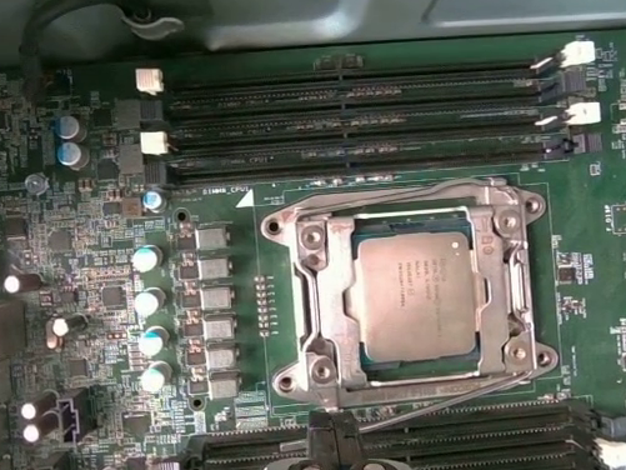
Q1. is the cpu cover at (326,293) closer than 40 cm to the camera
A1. yes

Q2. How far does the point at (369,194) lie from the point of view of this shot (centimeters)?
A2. roughly 17.6 cm

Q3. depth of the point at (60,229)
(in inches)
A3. roughly 6.7 in

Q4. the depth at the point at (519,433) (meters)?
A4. roughly 0.177 m

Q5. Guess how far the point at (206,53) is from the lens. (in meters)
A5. roughly 0.177 m

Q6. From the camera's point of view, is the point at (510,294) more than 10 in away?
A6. no

